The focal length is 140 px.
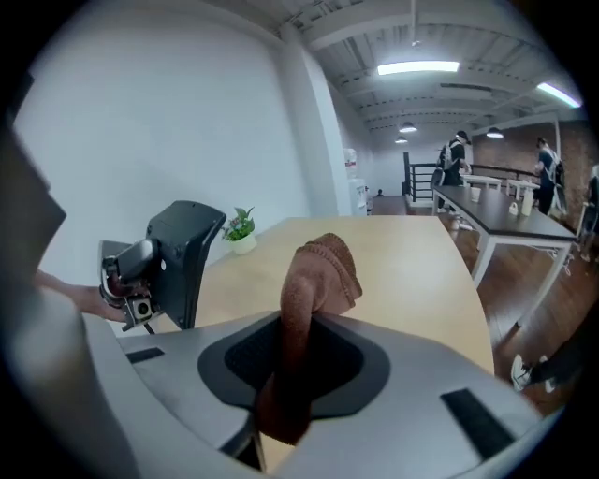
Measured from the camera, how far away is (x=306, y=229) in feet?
2.619

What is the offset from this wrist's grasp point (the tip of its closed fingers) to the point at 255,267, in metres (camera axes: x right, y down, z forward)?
(-0.165, 0.063, 0.449)

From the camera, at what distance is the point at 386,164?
4.010m

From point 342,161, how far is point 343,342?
5.910 ft

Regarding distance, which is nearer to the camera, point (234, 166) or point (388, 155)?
point (234, 166)

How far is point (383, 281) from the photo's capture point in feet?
1.082

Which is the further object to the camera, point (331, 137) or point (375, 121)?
point (375, 121)

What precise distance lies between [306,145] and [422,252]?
1339 mm

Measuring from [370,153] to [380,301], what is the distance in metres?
5.420

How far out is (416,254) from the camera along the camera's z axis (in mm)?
372

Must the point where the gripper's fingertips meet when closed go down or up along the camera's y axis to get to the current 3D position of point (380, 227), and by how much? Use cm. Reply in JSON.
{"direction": "up", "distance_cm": 10.3}

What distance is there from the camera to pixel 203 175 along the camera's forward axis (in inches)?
24.17

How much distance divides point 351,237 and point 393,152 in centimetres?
513.4

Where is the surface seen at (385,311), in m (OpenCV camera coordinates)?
(0.185, 0.155, 0.254)

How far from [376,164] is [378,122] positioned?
1.440 metres

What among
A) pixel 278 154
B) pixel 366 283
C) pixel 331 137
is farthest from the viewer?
pixel 331 137

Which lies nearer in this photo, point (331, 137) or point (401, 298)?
point (401, 298)

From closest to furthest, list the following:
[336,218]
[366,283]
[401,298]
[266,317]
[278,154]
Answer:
[266,317]
[401,298]
[366,283]
[336,218]
[278,154]

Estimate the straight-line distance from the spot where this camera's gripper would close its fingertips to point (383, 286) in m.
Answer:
0.311

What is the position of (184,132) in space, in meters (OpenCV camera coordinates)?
(-0.569, -0.534, 0.490)

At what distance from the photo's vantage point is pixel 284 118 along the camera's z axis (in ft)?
3.421

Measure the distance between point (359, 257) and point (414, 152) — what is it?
5412mm

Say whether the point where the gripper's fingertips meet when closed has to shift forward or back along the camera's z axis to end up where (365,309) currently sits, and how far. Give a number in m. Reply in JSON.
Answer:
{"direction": "forward", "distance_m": 0.170}

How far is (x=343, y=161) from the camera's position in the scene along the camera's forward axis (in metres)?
1.532

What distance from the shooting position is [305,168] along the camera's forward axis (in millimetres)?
1354

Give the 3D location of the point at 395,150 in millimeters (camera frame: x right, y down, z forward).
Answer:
(3190, -2914, 3651)

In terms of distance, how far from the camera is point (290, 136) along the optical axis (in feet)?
3.735
